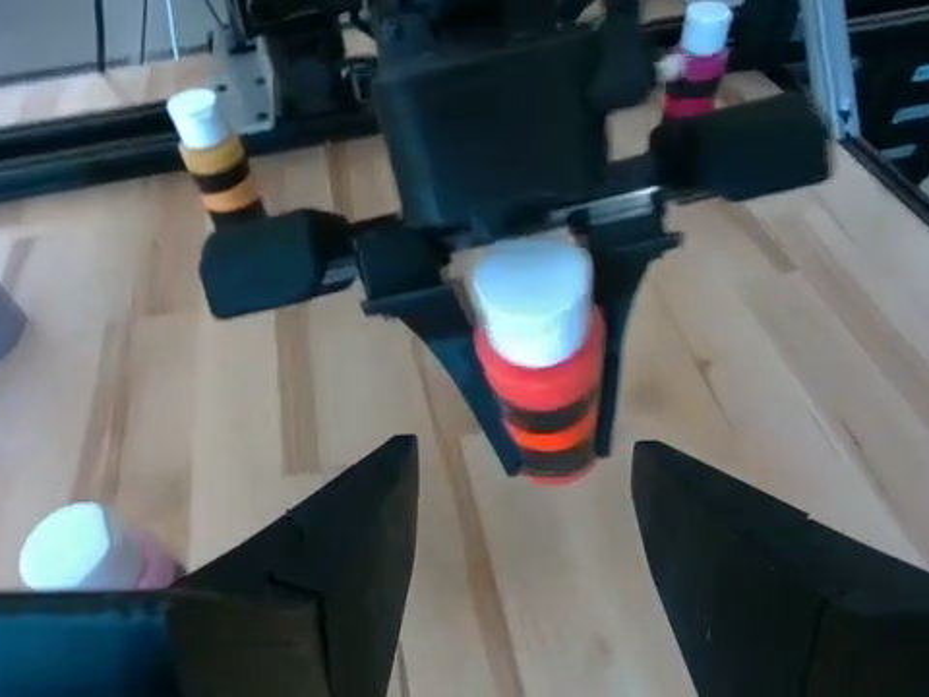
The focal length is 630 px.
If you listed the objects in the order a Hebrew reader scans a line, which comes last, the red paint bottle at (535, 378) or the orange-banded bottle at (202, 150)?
the orange-banded bottle
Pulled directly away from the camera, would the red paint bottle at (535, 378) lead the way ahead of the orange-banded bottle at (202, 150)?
no
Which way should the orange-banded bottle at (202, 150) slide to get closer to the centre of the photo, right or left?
right
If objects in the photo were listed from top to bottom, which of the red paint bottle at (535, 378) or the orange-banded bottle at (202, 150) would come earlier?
the orange-banded bottle
